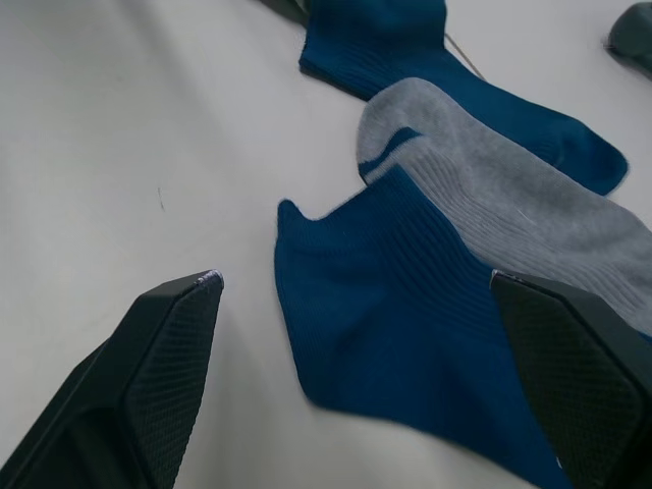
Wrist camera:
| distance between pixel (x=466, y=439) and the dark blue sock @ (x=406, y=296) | 5.1 cm |
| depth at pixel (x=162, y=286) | 8.7 cm |
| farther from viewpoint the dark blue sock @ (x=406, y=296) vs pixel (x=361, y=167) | Pixel (x=361, y=167) |
